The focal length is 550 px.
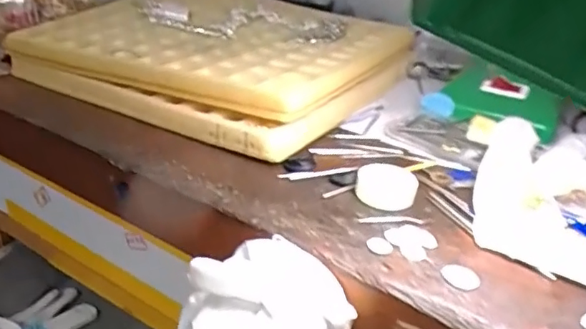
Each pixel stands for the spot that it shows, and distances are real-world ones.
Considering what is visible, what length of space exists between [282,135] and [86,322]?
0.327 meters

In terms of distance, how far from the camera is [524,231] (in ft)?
0.981

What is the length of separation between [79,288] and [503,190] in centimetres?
43.5

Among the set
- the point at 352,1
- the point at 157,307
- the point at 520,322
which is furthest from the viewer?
the point at 352,1

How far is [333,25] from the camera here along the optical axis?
1.635ft

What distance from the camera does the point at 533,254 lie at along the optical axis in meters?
0.279

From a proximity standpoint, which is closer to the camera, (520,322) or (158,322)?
(520,322)

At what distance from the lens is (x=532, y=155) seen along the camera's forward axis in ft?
1.193

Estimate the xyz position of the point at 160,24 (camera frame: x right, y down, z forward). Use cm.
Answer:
(-11.5, -11.9, 47.7)

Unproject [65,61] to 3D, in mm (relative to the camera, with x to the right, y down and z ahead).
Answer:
(-170, -76, 405)

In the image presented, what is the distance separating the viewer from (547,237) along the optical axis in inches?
11.59

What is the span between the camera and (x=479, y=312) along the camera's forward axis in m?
0.238

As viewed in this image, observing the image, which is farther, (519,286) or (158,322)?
(158,322)

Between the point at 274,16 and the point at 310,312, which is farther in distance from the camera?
the point at 274,16

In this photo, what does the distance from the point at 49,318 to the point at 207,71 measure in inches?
12.72

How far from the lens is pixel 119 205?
34.4 cm

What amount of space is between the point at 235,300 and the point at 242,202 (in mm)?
68

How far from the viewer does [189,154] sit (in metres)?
0.347

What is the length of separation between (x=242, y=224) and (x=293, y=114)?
0.086m

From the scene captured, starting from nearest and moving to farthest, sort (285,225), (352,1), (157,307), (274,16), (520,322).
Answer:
(520,322) → (285,225) → (157,307) → (274,16) → (352,1)

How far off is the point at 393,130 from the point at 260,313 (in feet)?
0.658

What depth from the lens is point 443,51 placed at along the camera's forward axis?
0.578 metres

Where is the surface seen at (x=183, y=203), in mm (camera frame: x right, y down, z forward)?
(-63, 23, 310)
